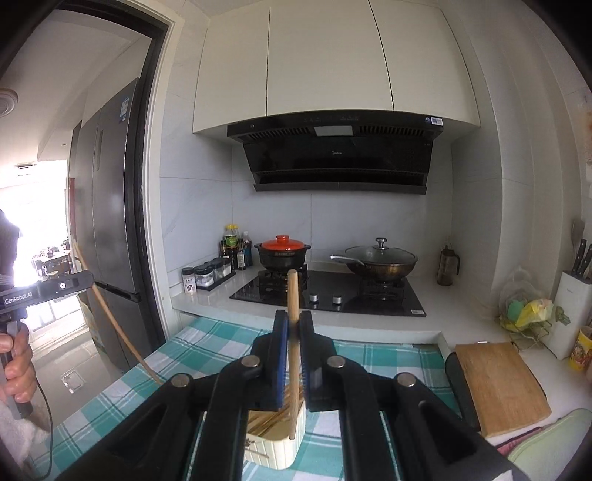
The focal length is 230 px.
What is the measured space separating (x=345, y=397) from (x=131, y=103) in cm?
119.3

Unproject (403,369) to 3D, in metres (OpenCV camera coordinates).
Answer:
(0.308, 0.314, 0.518)

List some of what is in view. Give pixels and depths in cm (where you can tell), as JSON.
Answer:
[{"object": "cream holder", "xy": [274, 455]}, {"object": "fridge", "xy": [107, 237], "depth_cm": 86.9}, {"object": "knife block", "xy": [574, 307]}, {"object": "wooden cutting board", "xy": [500, 385]}]

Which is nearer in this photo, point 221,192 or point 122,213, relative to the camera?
point 122,213

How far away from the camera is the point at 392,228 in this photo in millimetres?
1103

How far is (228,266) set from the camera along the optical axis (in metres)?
1.127

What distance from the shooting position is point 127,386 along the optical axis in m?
0.412

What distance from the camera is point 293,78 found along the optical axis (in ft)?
2.330

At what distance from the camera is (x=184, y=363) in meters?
0.557

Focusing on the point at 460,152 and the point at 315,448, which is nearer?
the point at 315,448

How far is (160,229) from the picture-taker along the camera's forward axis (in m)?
0.787

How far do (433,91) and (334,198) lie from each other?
74.7 centimetres

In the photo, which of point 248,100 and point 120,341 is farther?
point 120,341

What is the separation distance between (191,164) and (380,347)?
106.9cm

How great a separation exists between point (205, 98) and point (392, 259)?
1.088m

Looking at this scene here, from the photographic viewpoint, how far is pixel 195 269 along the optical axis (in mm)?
943

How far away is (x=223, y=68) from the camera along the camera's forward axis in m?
0.768

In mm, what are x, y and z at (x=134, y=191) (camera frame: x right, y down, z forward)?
(-613, -251, 707)
